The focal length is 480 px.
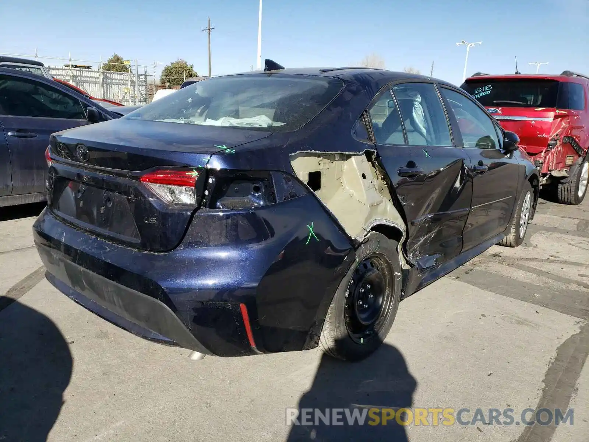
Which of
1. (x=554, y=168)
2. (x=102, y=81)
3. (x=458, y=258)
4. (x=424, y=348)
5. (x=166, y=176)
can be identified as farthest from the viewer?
(x=102, y=81)

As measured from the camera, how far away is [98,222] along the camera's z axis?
2.36 metres

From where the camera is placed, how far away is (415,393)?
8.44ft

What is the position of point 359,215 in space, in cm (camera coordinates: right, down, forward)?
(34, -3, 253)

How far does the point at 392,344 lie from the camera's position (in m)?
3.06

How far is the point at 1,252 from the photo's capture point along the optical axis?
14.0 ft

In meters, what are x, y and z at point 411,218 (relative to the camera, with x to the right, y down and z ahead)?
(0.73, -0.01, 2.98)

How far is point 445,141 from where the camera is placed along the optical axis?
3447 mm

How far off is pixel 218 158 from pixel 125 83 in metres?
26.5

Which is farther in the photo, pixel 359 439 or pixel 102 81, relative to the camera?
pixel 102 81

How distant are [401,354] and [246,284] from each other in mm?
1397

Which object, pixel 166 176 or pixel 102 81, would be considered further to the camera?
pixel 102 81

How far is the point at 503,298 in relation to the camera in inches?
155

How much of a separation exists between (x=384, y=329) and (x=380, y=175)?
37.8 inches

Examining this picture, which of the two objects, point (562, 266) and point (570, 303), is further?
point (562, 266)

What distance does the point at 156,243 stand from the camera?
2090 mm

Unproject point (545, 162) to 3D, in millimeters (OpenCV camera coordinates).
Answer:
(3361, -782, 6395)

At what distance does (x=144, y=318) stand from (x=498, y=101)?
6.58m

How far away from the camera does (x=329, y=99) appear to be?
262 cm

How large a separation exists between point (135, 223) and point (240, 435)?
1.08m

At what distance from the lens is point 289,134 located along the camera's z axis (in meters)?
2.26

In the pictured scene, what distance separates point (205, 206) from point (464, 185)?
2232mm

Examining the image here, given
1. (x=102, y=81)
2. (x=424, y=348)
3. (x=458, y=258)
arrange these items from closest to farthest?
(x=424, y=348), (x=458, y=258), (x=102, y=81)
